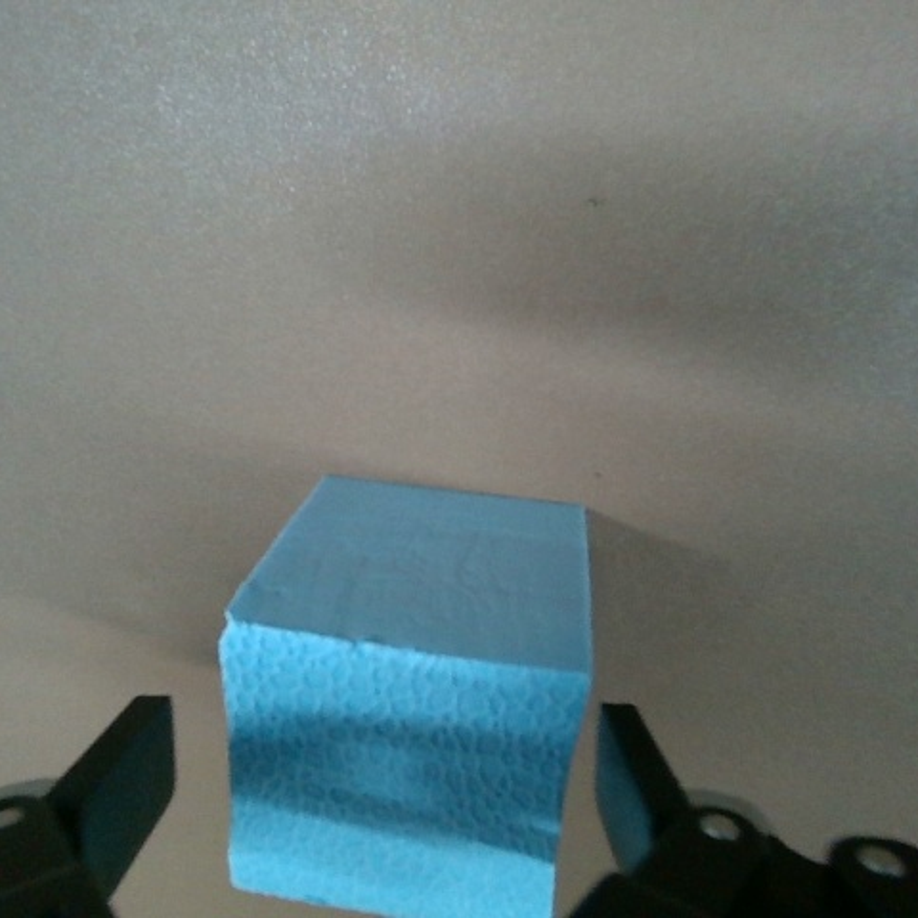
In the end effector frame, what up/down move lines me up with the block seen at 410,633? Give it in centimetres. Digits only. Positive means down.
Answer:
-4.2
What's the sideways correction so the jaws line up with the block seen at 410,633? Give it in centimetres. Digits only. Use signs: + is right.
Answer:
0.7
